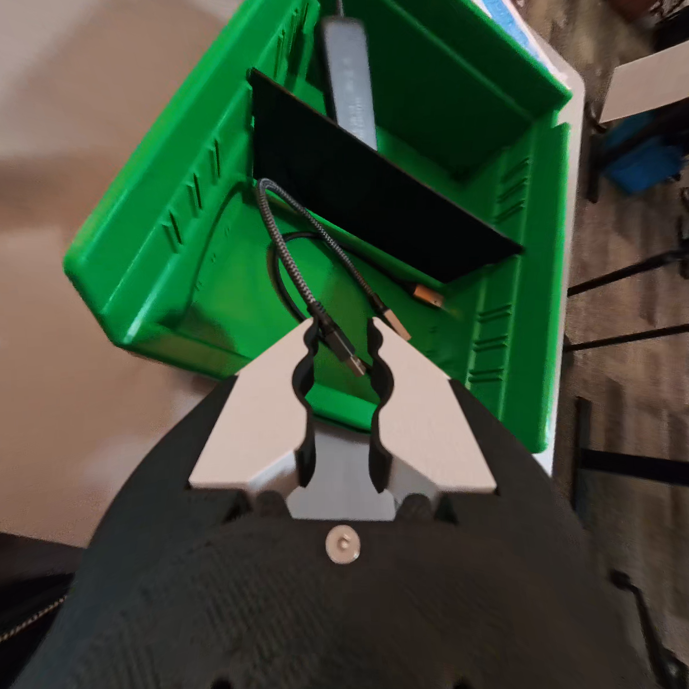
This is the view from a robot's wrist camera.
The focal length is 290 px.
the black divider at column 373, row 179 depth estimate: 184 mm
line length the black divider at column 373, row 179 to the green plastic bin at column 179, row 223: 118 mm
the grey slim hub at column 350, row 74 observed depth: 200 mm
Euclidean distance the grey slim hub at column 350, row 74 to point column 60, row 9: 203 mm
